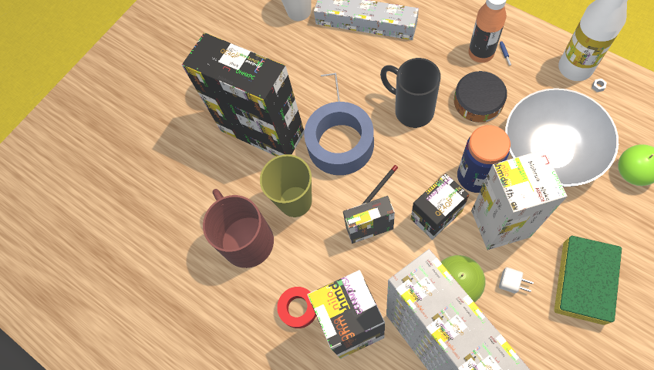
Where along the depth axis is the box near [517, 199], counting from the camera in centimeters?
Roughly 70.5 cm.
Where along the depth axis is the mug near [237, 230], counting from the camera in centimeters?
Roughly 92.1 cm.
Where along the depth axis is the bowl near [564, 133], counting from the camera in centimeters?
Roughly 93.0 cm.
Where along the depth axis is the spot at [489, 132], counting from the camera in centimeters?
Roughly 80.6 cm.
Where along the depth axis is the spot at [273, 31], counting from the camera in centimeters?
Roughly 106.5 cm.
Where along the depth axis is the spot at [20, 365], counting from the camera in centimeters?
Roughly 81.3 cm.
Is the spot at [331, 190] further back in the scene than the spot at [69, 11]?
No.
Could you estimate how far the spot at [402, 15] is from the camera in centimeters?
Roughly 100.3 cm.
